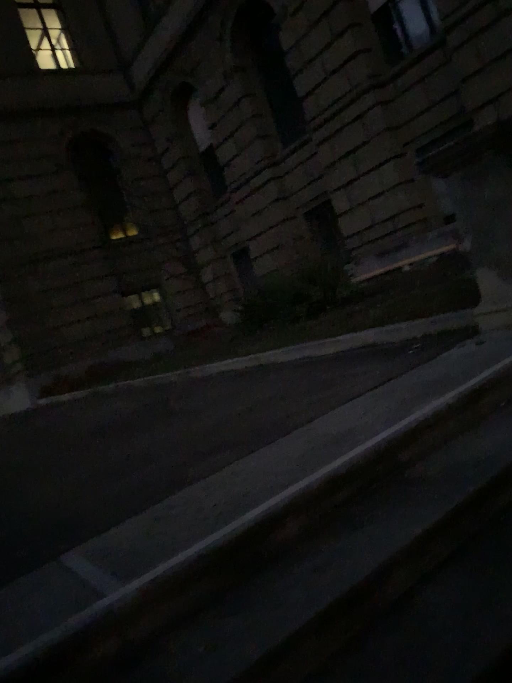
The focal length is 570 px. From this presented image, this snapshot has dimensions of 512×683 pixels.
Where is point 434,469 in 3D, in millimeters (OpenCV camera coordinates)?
(624, 469, 1958)

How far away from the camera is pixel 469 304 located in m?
3.87

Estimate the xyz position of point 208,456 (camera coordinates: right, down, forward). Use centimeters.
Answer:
(-23, 59, 275)

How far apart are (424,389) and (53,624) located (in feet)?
5.65

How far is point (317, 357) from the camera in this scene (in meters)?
4.68

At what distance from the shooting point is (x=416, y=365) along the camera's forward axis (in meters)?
3.09

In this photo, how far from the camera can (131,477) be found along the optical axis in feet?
9.53

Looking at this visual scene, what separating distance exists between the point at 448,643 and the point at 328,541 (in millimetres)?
452

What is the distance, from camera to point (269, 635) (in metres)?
1.33

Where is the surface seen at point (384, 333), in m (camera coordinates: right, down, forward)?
(0.98, 0.00, 4.28)

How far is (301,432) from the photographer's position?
249cm

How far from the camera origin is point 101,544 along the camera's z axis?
1941mm

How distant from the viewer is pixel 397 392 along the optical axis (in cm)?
261

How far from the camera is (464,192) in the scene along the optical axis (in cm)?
315

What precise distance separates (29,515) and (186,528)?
1418mm

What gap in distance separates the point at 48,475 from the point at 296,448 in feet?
7.63
